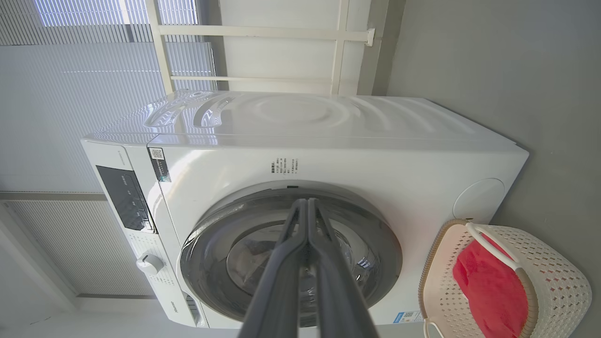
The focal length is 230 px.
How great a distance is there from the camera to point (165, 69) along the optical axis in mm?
866

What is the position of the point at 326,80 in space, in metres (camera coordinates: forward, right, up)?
(1.029, 0.119, 0.388)

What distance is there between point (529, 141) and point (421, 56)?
18.89 inches

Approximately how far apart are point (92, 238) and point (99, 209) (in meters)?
0.254

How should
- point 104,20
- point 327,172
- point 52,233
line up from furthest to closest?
point 52,233 > point 104,20 > point 327,172

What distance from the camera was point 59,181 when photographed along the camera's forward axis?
122.8 cm

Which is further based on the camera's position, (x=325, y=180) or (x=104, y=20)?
(x=104, y=20)

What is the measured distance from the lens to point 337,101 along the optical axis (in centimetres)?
56.3

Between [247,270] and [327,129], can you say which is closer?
[327,129]

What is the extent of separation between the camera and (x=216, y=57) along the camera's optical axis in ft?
3.125

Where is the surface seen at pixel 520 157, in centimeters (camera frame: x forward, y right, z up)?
(38.4, 38.1, 1.8)

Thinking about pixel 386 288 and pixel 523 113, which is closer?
pixel 523 113

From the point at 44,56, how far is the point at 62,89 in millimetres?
147

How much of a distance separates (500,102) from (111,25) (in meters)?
1.348

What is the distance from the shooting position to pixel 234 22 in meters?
0.921

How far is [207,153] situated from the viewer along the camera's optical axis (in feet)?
1.184

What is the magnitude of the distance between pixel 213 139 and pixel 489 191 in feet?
1.655

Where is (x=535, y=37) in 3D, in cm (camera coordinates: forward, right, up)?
(38.8, 42.4, 23.4)

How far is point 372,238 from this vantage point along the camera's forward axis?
0.411 m

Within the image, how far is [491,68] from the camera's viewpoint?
490 mm

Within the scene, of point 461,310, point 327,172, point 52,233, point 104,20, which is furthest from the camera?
point 52,233

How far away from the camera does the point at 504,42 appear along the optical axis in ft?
1.492

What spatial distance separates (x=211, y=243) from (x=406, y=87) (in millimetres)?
809
